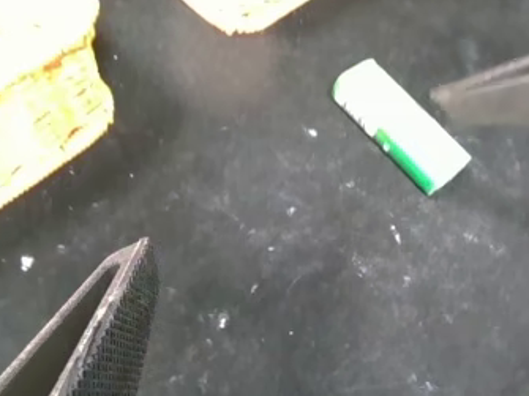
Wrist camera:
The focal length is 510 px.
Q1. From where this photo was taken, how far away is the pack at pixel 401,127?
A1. 10.9 in

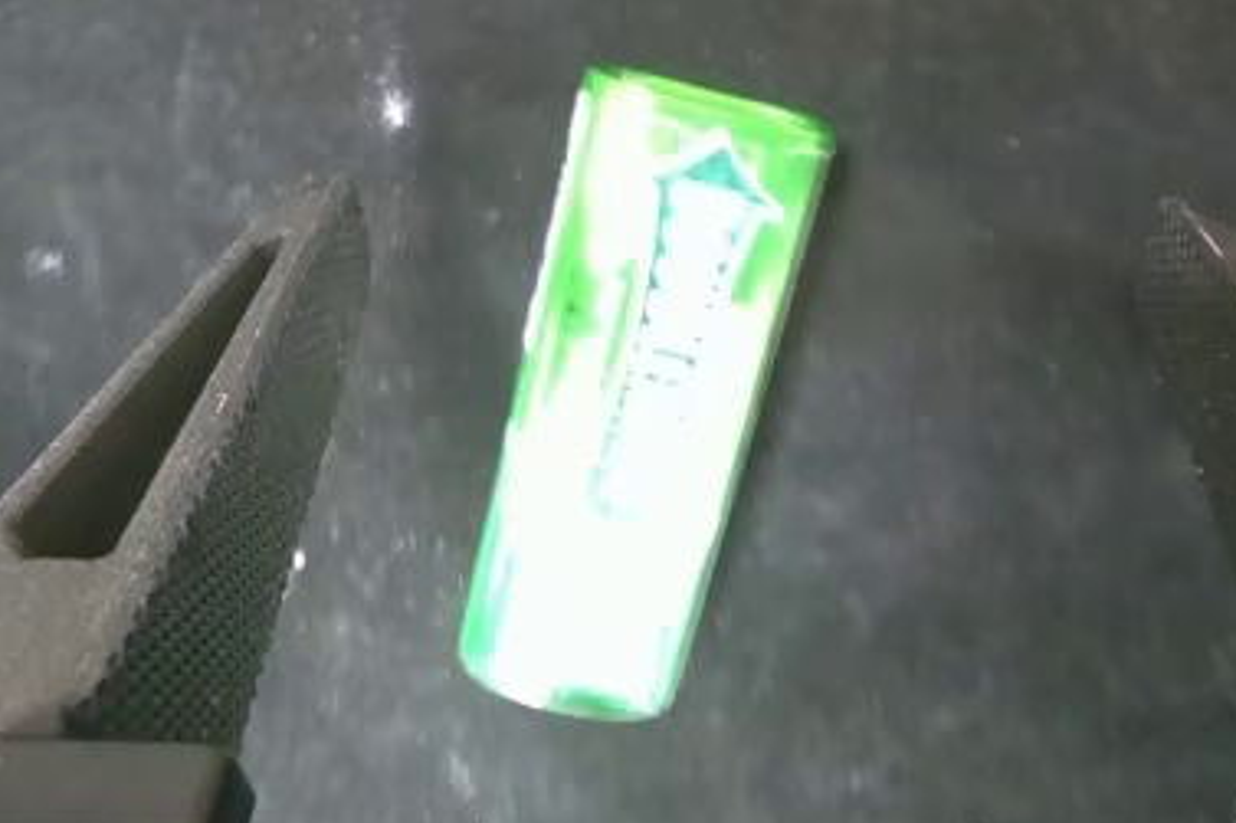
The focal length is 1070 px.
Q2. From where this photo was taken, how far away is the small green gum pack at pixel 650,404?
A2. 5.1 in

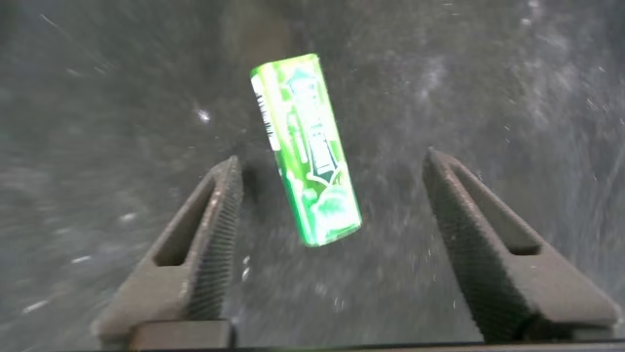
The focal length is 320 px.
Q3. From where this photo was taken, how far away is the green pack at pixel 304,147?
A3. 5.4 in

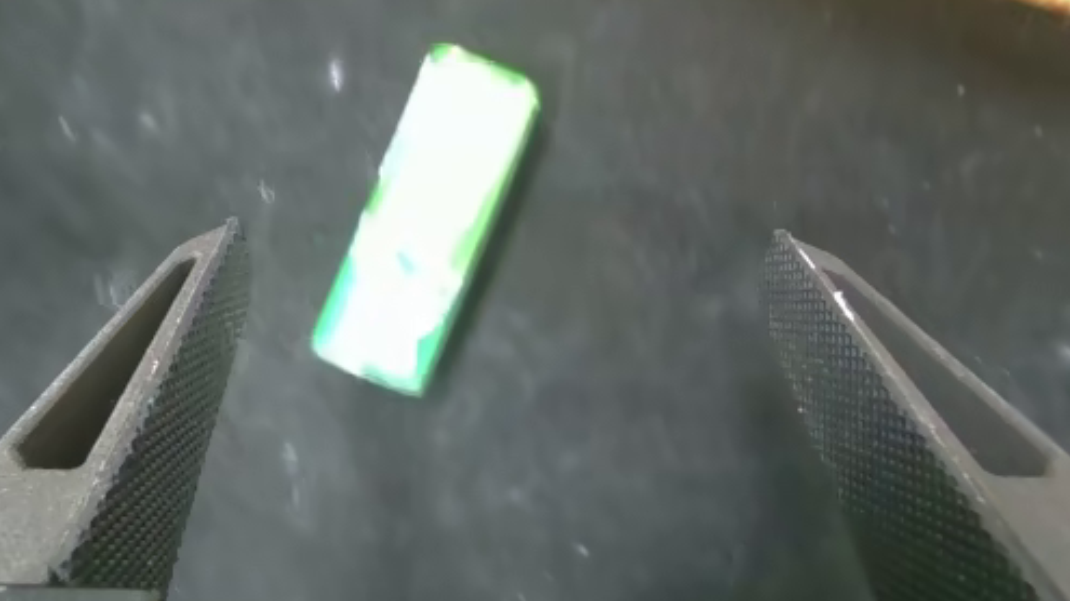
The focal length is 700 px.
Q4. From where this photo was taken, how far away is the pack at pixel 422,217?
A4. 6.8 in

